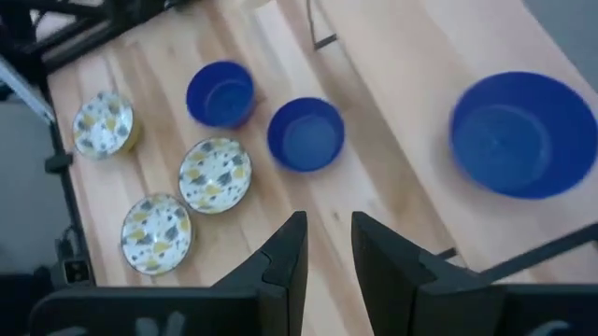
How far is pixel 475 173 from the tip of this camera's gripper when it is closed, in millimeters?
248

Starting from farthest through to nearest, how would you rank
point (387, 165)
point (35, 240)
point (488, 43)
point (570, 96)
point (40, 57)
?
1. point (40, 57)
2. point (35, 240)
3. point (387, 165)
4. point (488, 43)
5. point (570, 96)

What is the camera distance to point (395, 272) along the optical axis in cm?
6.7

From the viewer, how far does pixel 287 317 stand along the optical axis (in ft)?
0.20

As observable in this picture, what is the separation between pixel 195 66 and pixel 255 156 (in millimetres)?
227

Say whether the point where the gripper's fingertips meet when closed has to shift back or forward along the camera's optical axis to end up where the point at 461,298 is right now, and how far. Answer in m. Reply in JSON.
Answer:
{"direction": "back", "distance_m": 0.065}

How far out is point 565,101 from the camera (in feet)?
0.88

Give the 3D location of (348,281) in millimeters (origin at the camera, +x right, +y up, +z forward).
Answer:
(72, -166, 450)

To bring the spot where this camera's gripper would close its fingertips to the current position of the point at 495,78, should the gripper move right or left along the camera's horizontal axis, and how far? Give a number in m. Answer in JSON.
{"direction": "right", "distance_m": 0.169}

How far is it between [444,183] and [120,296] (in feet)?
1.07

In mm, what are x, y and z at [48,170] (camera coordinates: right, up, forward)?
(-492, 0, 584)

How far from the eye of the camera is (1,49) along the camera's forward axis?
567 millimetres

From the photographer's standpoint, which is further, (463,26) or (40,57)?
(40,57)

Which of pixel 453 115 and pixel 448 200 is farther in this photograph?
pixel 448 200

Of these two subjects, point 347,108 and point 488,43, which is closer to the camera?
point 488,43

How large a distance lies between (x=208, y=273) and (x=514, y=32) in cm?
52.8

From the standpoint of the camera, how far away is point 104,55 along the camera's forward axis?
634mm

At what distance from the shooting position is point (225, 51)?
1.907 ft

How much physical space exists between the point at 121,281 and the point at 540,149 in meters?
0.62

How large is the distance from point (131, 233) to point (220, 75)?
0.31 m

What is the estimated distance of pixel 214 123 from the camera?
541mm

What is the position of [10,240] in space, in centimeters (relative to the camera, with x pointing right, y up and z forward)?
(-54.6, -13.2, 56.6)

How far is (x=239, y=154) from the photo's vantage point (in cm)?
49.0

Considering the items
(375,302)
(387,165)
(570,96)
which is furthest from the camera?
(387,165)

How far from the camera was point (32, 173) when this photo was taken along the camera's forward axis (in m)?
0.59

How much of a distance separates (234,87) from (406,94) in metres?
0.33

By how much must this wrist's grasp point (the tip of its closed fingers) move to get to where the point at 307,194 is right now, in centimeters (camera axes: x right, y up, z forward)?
(0.2, -2.1, 38.1)
